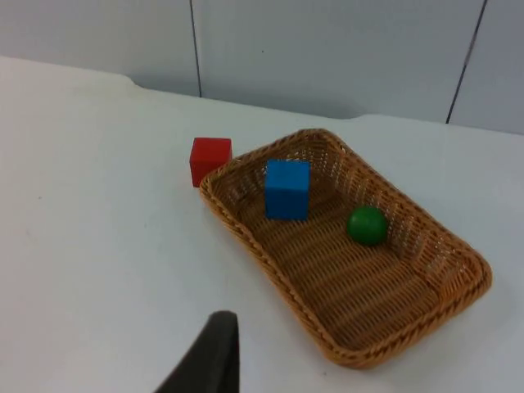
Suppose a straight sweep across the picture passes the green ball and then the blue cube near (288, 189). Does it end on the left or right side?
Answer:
Left.
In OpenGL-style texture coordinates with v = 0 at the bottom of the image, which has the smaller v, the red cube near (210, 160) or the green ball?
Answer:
The green ball.
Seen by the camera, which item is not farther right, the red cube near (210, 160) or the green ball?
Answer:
The red cube.
